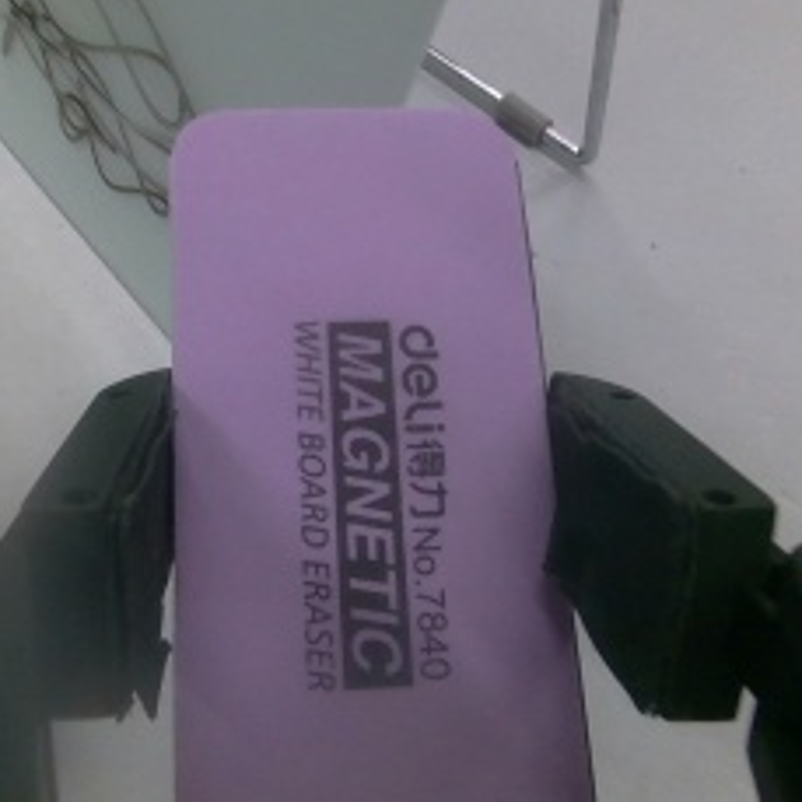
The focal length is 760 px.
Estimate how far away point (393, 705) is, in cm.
7.7
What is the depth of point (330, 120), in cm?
9.1
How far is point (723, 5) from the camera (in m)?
0.288
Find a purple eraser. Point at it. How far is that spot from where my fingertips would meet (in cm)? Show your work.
Where the fingertips would meet: pixel (353, 425), depth ≈ 11.2 cm
Purple eraser: pixel (379, 653), depth ≈ 7.8 cm
Ahead = object depth - fingertip depth = 7.8 - 11.2 = -3.4 cm
Right of the fingertips ≈ 0.0 cm
Down from the fingertips ≈ 2.1 cm
Distance = sqrt(ahead^2 + right^2 + down^2) = sqrt((-3.4)^2 + 0.0^2 + 2.1^2) = 4.0 cm
